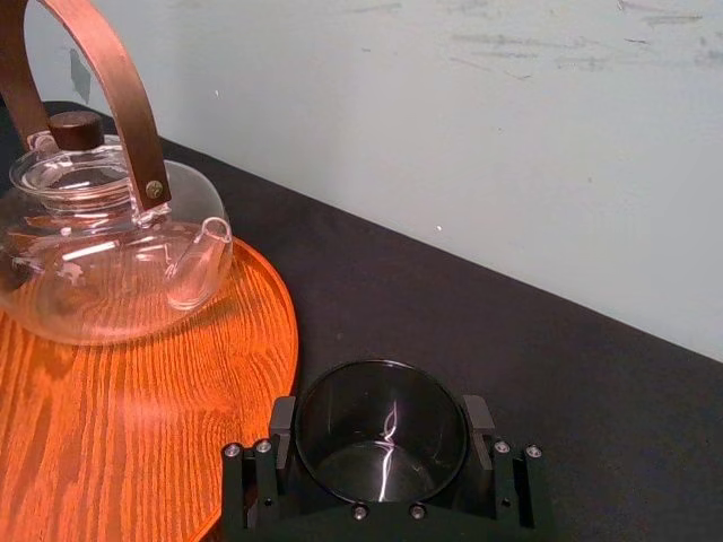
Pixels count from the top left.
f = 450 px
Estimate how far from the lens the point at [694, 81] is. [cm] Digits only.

24.6

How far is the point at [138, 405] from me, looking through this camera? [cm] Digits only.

24.2

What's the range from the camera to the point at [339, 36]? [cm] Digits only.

36.9

